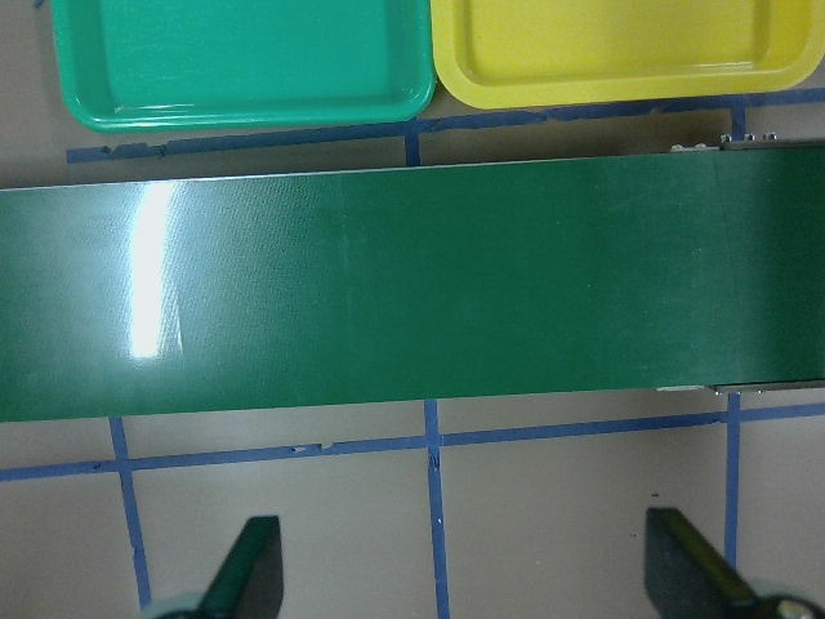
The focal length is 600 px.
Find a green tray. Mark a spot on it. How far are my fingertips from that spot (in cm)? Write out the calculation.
Where the fingertips would meet: pixel (460, 529), depth: about 16.0 cm
Green tray: pixel (147, 63), depth: about 41.7 cm
Ahead = object depth - fingertip depth = 41.7 - 16.0 = 25.7 cm
Right of the fingertips: about -20.2 cm
Down from the fingertips: about -23.0 cm
Total distance = sqrt(ahead^2 + right^2 + down^2) = sqrt(25.7^2 + (-20.2)^2 + (-23.0)^2) = 40.0 cm
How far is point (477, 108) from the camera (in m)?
0.426
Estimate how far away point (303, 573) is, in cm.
49.1
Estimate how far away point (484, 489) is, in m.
0.478
